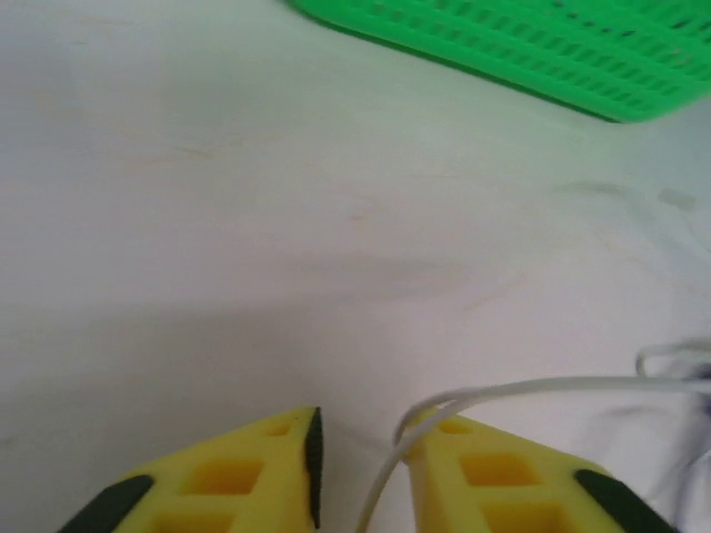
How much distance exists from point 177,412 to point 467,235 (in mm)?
103

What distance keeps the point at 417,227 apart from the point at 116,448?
0.333 ft

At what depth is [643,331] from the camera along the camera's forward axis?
0.163 m

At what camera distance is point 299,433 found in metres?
0.078

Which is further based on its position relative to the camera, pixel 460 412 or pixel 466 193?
pixel 466 193

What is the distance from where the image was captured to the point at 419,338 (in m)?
0.129

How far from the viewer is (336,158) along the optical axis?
5.56 inches

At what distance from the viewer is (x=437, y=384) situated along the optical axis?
0.126 metres

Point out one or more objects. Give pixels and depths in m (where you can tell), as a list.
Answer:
- green basket (521,46): 0.152 m
- pale strand (533,389)

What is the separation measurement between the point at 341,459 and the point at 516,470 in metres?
0.051

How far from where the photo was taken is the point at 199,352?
10.7 cm

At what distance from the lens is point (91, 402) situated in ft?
0.312

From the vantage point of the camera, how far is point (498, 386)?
13.3 centimetres

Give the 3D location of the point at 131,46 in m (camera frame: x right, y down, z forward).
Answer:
(-0.067, -0.066, 0.130)

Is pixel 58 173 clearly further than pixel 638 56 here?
No

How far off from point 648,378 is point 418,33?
0.148 metres

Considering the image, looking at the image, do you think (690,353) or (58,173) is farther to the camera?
(690,353)

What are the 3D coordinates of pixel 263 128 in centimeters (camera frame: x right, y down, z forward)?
(-2.9, -4.3, 13.6)
